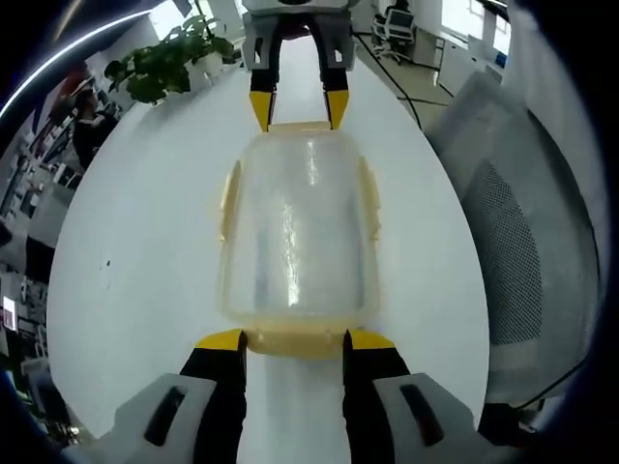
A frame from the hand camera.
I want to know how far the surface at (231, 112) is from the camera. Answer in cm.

about 37.5 cm

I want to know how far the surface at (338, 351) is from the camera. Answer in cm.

about 10.6 cm

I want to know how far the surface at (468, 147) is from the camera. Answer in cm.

about 22.8 cm

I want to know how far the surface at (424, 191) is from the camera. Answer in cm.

about 23.4 cm

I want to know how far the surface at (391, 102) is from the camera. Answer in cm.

about 32.9 cm

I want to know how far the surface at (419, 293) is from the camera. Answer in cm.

about 18.5 cm

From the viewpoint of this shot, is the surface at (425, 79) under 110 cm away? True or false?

false

